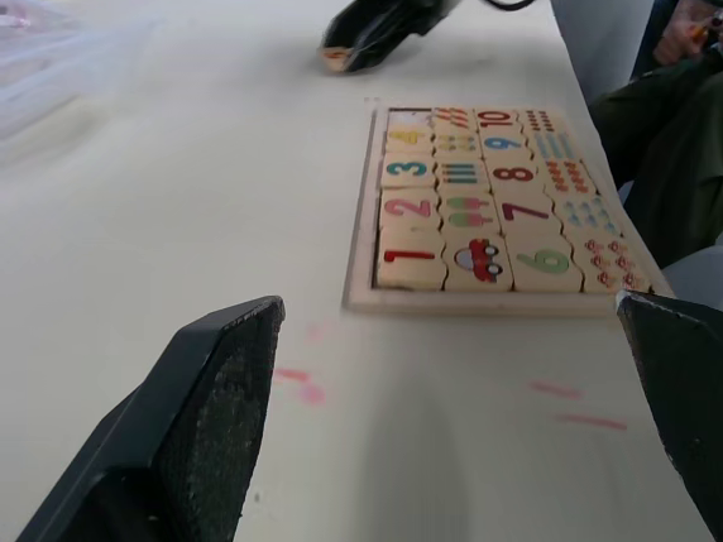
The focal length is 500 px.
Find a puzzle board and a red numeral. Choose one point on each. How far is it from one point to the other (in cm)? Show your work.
Puzzle board: pixel (487, 217), depth ≈ 23.5 cm
Red numeral: pixel (510, 209), depth ≈ 24.1 cm
Gap in the image plane ≈ 1.3 cm
Depth gap = 24.1 - 23.5 = 0.6 cm
Straight-line distance = √(gap in the image plane² + depth gap²) = √(1.3² + 0.6²) = 1.4 cm
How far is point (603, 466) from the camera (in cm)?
14.5
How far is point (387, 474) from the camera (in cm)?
14.0
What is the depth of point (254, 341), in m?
0.085
